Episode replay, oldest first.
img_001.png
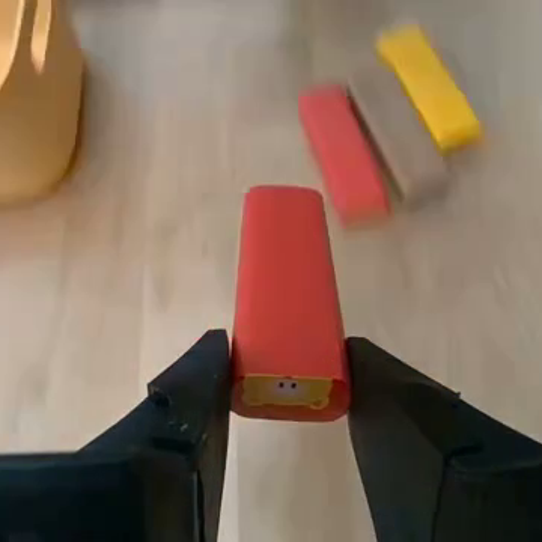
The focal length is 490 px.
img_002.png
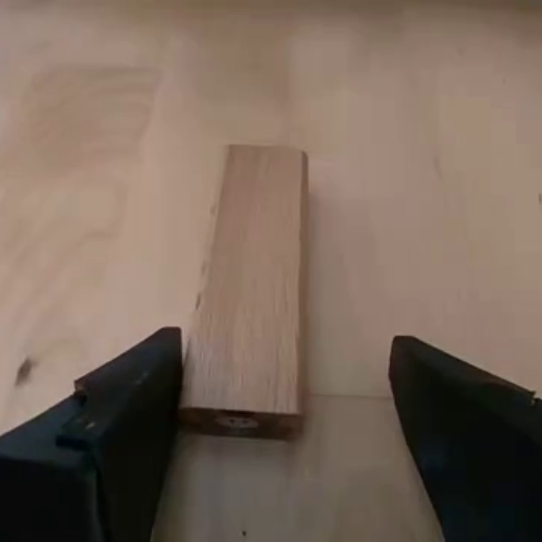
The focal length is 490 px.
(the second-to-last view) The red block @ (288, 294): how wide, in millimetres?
24

